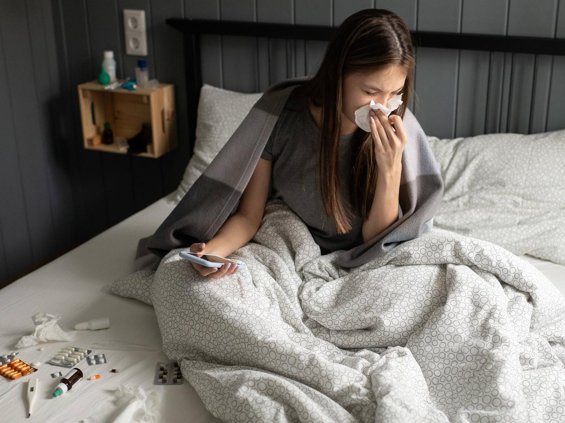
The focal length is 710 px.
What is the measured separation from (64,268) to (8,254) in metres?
0.88

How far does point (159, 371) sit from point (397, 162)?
692 mm

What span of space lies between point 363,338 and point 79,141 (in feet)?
6.14

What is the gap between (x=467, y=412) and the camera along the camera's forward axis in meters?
1.21

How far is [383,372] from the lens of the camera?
124cm

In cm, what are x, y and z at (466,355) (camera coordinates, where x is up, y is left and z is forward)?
(-27, -34, 133)

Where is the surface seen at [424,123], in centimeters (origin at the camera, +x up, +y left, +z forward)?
(29, -47, 234)

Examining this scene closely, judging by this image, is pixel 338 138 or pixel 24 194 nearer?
pixel 338 138

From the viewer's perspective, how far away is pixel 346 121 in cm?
167

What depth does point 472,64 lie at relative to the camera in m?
2.22

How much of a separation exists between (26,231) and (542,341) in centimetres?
206

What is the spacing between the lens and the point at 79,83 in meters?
2.83

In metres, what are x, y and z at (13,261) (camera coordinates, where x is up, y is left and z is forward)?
(-0.19, 1.04, 2.75)

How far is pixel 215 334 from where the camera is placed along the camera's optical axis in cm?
141

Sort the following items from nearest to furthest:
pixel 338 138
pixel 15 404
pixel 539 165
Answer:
pixel 15 404 < pixel 338 138 < pixel 539 165

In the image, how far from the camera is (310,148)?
5.63 feet

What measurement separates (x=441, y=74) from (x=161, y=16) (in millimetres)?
1040

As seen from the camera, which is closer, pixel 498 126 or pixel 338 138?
pixel 338 138

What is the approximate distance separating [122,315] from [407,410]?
81cm

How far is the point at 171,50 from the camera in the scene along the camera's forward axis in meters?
2.61

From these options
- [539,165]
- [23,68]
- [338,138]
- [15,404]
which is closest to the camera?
[15,404]

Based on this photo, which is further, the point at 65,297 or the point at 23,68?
the point at 23,68

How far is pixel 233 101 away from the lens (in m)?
2.43
